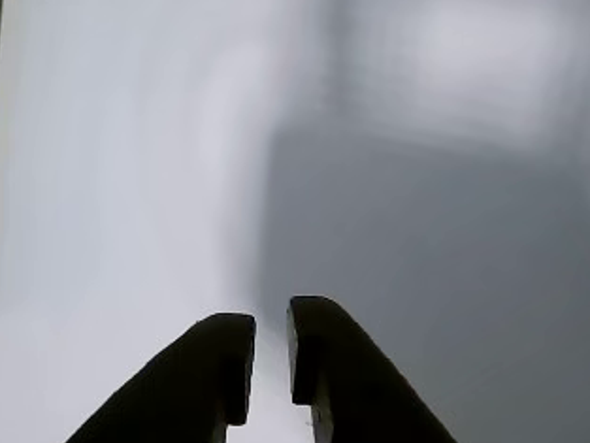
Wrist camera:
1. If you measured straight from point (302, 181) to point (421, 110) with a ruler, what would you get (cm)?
I get 2.8 centimetres.
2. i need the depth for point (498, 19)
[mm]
160 millimetres.
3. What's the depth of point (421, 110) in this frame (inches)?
Estimated at 6.8 inches.
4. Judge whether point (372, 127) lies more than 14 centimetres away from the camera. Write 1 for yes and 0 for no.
1
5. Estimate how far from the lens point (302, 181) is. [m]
Roughly 0.190 metres.
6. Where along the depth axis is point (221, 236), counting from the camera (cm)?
Its depth is about 20.3 centimetres.
